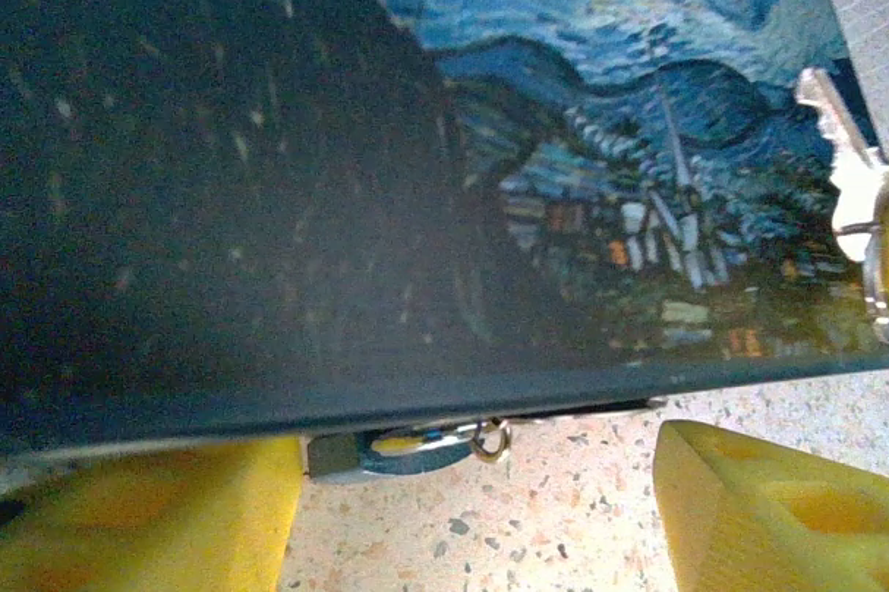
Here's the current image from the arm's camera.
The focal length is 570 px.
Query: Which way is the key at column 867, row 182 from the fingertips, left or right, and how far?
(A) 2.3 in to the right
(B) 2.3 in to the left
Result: A
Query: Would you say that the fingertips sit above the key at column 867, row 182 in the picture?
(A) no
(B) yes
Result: A
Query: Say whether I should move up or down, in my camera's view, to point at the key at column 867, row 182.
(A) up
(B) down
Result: A
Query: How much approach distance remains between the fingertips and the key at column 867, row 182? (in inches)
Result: 0.5 in
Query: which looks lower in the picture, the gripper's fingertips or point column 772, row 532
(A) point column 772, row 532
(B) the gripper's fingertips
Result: A
